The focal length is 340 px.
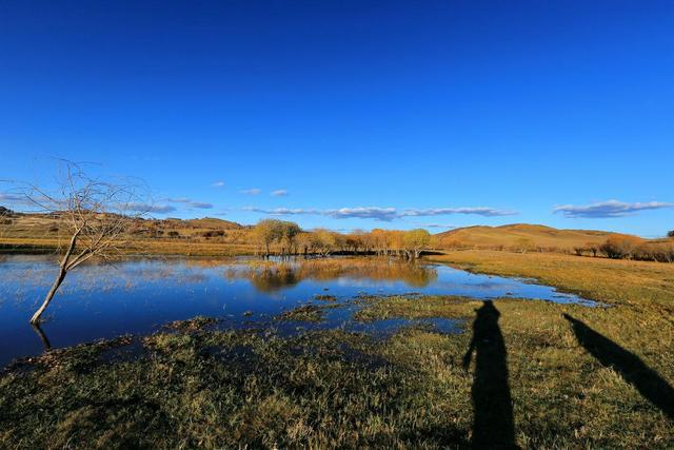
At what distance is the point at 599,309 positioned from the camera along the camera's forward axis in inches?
925

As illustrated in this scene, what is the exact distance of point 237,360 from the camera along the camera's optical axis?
13.5 meters

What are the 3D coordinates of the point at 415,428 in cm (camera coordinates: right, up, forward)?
(190, -492, 822)

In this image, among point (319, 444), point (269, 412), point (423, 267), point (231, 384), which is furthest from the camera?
point (423, 267)

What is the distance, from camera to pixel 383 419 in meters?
8.52

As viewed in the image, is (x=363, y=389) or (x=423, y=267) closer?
(x=363, y=389)

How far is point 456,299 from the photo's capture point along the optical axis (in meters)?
30.1

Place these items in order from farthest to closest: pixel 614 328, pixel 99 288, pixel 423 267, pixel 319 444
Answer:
pixel 423 267 > pixel 99 288 > pixel 614 328 > pixel 319 444

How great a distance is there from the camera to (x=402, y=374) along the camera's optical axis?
12.0 m

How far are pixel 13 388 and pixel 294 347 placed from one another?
9387 mm

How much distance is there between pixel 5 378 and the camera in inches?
415

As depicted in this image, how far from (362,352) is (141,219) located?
15031 mm

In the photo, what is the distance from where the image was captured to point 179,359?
1301cm

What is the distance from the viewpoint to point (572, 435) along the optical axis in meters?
7.86

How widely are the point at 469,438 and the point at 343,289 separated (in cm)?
2930

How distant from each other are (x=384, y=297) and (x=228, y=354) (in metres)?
18.9

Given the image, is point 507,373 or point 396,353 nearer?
point 507,373

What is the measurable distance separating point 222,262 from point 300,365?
175 feet

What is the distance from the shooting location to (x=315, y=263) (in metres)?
69.9

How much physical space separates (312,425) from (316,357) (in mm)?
5480

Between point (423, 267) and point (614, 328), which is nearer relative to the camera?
point (614, 328)

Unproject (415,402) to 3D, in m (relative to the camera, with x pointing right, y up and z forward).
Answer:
(2.24, -5.06, 9.72)

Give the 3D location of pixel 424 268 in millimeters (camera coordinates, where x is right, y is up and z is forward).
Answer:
(18177, -8925, 70250)
